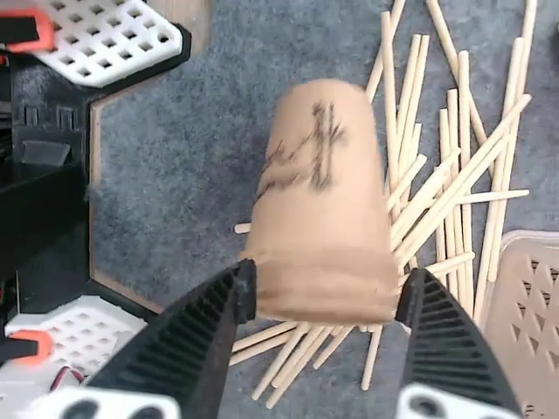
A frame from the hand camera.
The camera's distance to point (69,78) comes out to 7.8 in.
From the viewpoint of this photo, point (462,211) is 10.6 in away.
Measured from the camera, point (453,107) is 9.7 in away.
Of point (14,157) and point (176,381), the more remote from the camera is point (14,157).
From the lens, point (525,163) is about 10.6 in away.
The estimated depth of point (443,174) from the camera is 10.1 in.
As the crow flies, point (176,381) to point (462,211) is 9.3 in.
